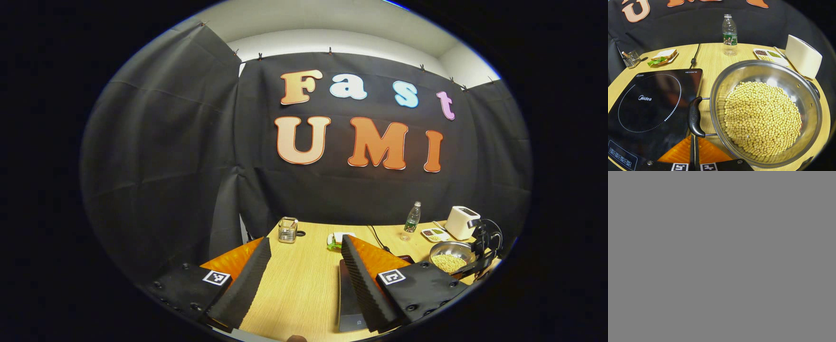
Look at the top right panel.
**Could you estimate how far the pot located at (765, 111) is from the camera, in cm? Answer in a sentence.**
The depth of the pot located at (765, 111) is 22.0 cm.

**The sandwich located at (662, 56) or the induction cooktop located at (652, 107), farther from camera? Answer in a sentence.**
Of the sandwich located at (662, 56) and the induction cooktop located at (652, 107), the one farther from the camera is the sandwich.

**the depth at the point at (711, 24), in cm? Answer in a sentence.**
From where the picture was taken, the point at (711, 24) is about 53.9 cm away.

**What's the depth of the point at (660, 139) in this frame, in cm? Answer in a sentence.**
The point at (660, 139) is at a depth of 12.2 cm.

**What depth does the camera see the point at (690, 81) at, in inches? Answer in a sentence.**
The camera sees the point at (690, 81) at a depth of 9.1 in.

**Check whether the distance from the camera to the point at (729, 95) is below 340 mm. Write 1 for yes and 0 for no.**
1

